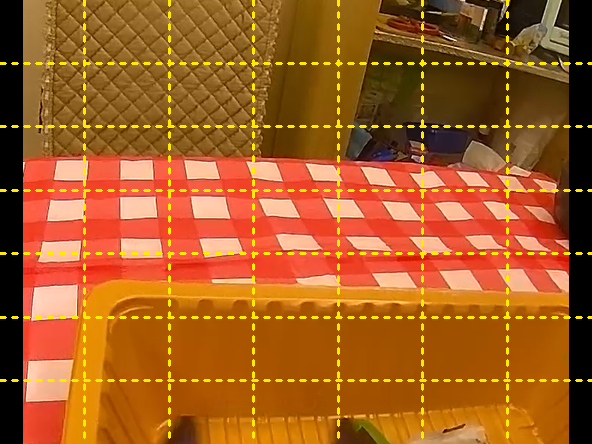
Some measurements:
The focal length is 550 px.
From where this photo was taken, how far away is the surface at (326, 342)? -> Somewhere near 10.2in.
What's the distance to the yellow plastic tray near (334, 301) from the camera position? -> Roughly 10.0in from the viewpoint.
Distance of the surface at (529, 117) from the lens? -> Its depth is about 49.3in.
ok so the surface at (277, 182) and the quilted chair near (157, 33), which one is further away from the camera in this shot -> It's the quilted chair near (157, 33).
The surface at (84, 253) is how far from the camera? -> I'd estimate 13.7in.
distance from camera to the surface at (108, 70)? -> 37.4in or so.
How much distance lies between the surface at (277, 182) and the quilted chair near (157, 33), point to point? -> My estimate is 24.1in.
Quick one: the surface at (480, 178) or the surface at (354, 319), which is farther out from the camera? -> The surface at (480, 178), it's more distant.
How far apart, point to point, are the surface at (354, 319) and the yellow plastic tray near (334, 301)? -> 0.6in
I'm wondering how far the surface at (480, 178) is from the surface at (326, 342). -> Best guess: 14.5in.
